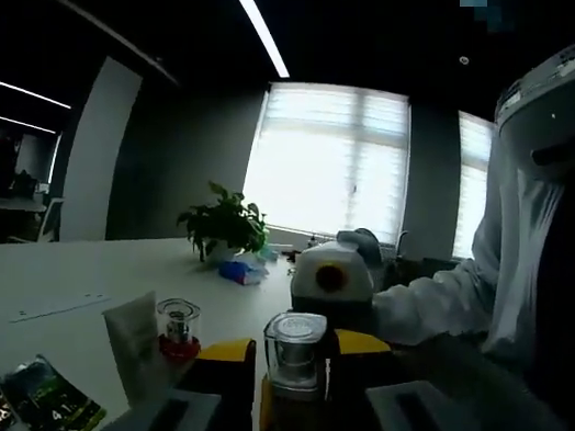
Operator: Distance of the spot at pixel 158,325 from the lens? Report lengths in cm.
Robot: 16.8 centimetres
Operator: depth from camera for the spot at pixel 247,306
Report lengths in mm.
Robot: 620 millimetres
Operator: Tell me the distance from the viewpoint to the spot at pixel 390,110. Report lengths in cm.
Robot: 233.0 centimetres
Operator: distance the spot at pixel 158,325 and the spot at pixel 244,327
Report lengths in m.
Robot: 0.358 metres
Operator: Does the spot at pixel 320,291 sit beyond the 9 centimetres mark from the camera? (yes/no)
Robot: yes
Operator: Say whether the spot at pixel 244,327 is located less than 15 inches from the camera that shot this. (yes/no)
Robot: no
